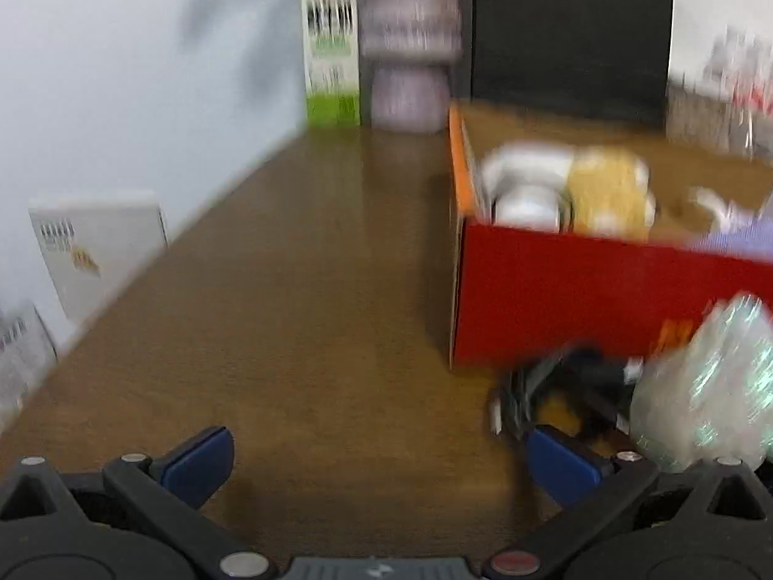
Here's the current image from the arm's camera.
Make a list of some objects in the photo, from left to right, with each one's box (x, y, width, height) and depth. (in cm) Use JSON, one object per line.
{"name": "white tape roll", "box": [480, 142, 94, 56], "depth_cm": 30.4}
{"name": "black headphones", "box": [489, 345, 153, 97], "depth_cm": 16.9}
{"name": "clear plastic bottle", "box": [704, 38, 25, 50], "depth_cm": 49.4}
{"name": "clear plastic bottle", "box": [722, 26, 24, 71], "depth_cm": 46.8}

